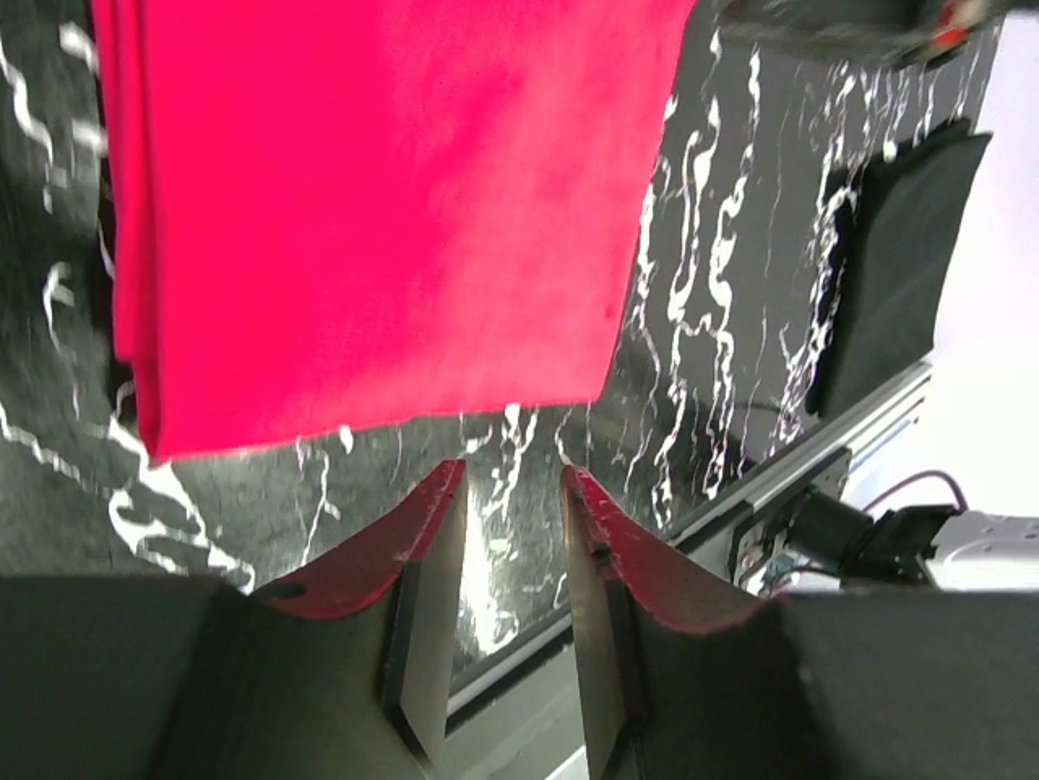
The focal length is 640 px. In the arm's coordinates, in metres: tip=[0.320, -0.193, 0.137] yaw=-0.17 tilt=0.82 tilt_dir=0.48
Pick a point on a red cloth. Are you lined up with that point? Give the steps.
Red cloth: pixel (380, 195)
Going straight down, the gripper lands at: (335, 367)
Gap right in the picture ~ 0.022 m
Gap up in the picture ~ 0.055 m
Picture right, in the arm's axes = (cos(yaw), sin(yaw)) = (cos(-0.17), sin(-0.17)) = (0.986, -0.169)
Picture up, in the arm's axes = (-sin(yaw), cos(yaw)) = (0.169, 0.986)
Move = gap right * picture right + gap up * picture up = 0.022 * (0.986, -0.169) + 0.055 * (0.169, 0.986) = (0.031, 0.051) m
New position = tip + move = (0.320, -0.193) + (0.031, 0.051) = (0.351, -0.142) m
Length of the move = sqrt(0.031**2 + 0.051**2) = 0.060 m
Lined up (within 0.02 m)? 0.060 >= 0.02, so no
